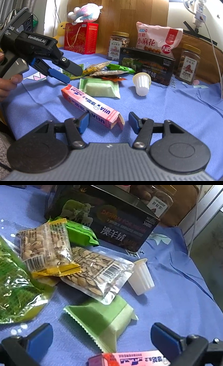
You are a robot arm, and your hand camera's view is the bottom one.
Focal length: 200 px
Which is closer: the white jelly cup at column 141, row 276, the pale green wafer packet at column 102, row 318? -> pale green wafer packet
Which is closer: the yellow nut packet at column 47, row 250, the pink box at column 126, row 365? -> pink box
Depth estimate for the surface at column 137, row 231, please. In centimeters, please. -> 37.5
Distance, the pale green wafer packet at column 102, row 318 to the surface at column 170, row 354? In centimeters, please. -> 8.8
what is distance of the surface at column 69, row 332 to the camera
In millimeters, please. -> 174
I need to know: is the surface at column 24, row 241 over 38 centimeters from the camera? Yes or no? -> no
